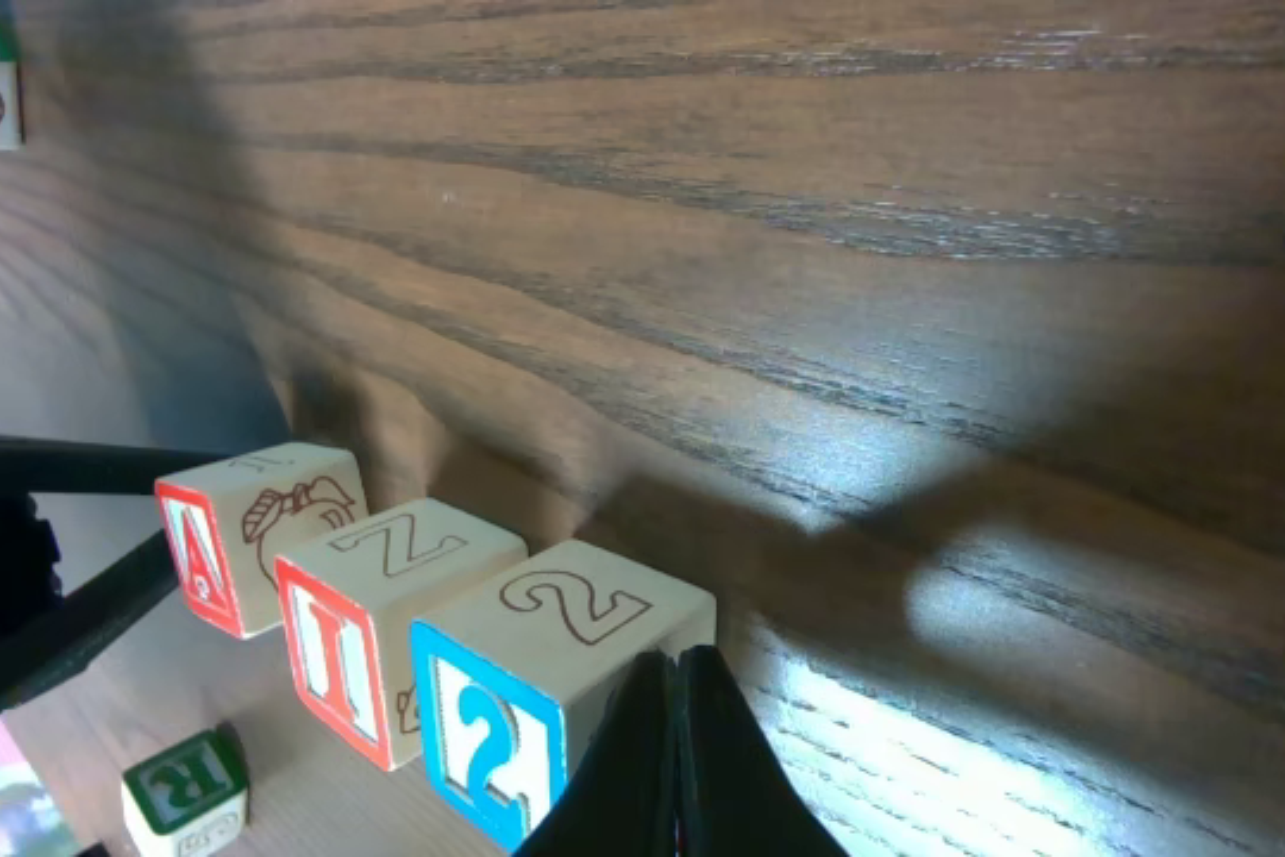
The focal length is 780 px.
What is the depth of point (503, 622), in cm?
9.9
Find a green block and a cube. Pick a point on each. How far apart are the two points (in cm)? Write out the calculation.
Green block: pixel (184, 782), depth ≈ 26.4 cm
Cube: pixel (527, 646), depth ≈ 9.4 cm
Gap in the image plane ≈ 17.8 cm
Depth gap = 26.4 − 9.4 = 17.0 cm
Straight-line distance = √(gap in the image plane² + depth gap²) = √(17.8² + 17.0²) = 24.6 cm
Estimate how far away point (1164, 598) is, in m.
0.072
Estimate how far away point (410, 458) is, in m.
0.149
